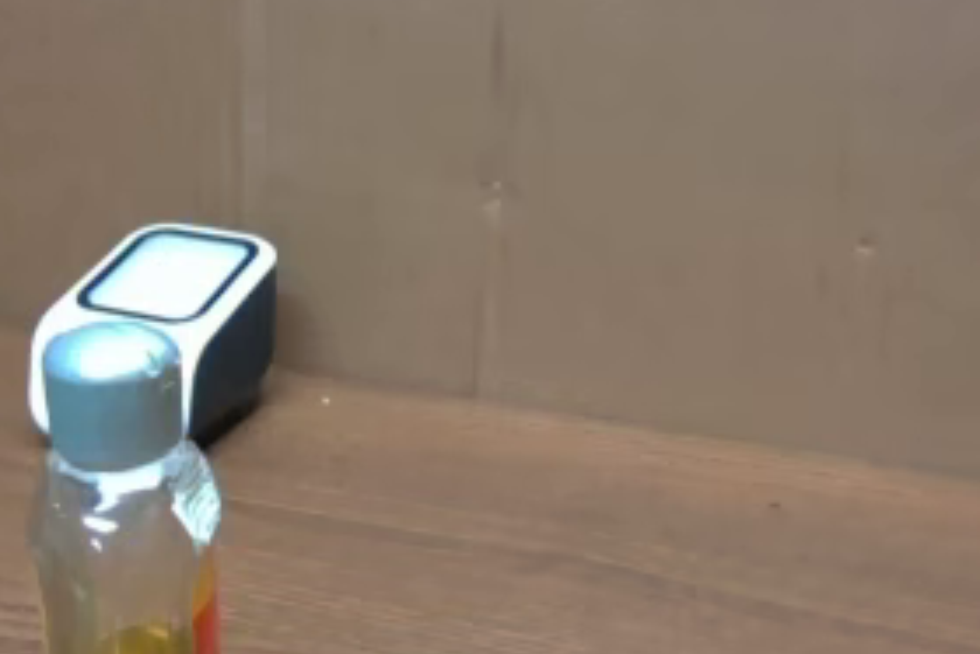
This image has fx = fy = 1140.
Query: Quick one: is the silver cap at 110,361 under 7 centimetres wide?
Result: Yes
